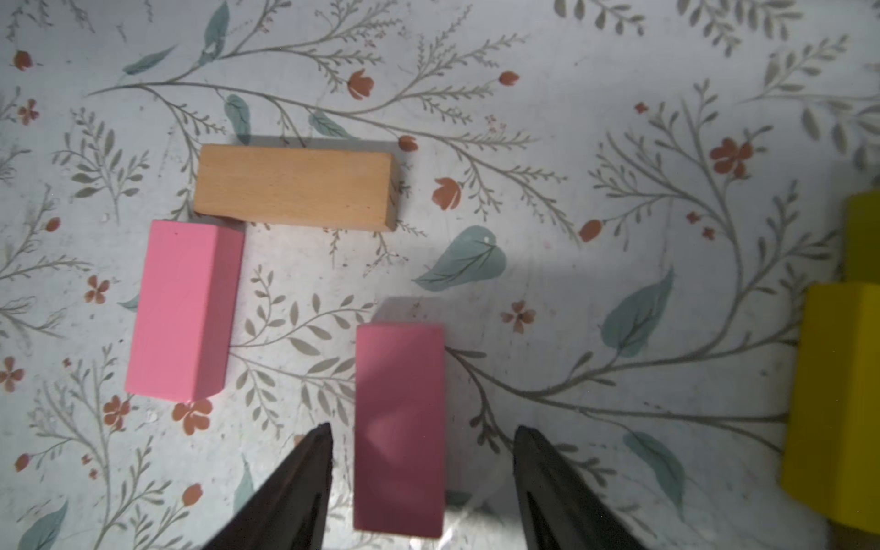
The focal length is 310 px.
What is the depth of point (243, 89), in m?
0.13
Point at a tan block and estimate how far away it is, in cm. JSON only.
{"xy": [293, 188], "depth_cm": 11.0}
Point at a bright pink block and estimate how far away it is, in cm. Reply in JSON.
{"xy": [184, 309], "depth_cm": 11.1}
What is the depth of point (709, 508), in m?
0.10
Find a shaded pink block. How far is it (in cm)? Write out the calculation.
Position in the image: (398, 381)
Opposite edges: (354, 429), (444, 430)
Apparent size = √((444 − 354)² + (430 − 429)²) = 90 px
True size ≈ 2.8 cm
Distance from the camera = focal length × true size / apparent size = 310 × 2.8 / 90 = 9.6 cm
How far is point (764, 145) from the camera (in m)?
0.10
